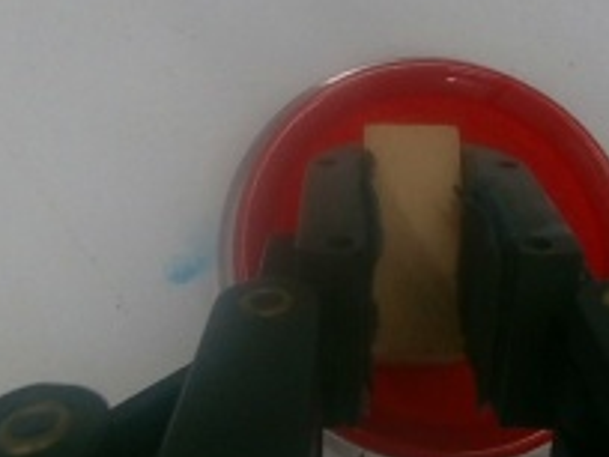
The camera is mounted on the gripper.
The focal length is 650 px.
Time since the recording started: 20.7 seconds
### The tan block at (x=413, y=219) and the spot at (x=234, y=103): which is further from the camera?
spot at (x=234, y=103)

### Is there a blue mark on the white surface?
Yes, there is a blue smudge on the white surface.

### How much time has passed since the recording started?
20.7 seconds

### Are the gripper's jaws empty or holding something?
The gripper's jaws are holding a tan block.

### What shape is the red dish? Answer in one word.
Round

